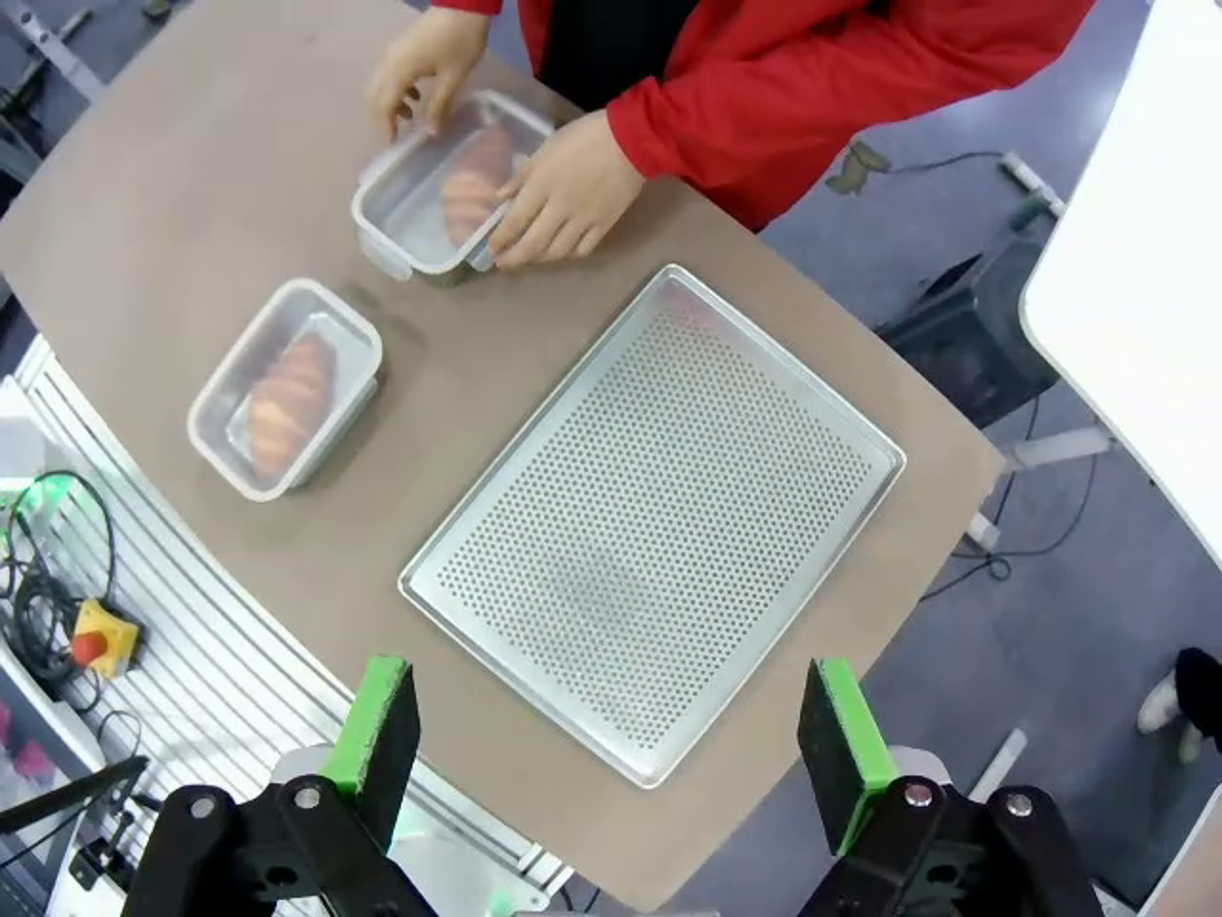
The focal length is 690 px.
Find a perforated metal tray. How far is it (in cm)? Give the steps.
Position in the image: (631, 558)
Edge pixels: (520, 691), (797, 360)
Size in the image = sqrt((797 - 520)**2 + (691 - 360)**2) = 432 px
Real size ~ 40.8 cm
Distance from the camera = focal length * real size / size in the image = 690 * 40.8 / 432 = 65.2 cm
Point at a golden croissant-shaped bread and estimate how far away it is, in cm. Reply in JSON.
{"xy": [291, 400], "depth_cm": 59.0}
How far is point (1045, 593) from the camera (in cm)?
154.3
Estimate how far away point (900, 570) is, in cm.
63.7
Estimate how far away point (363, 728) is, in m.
0.109
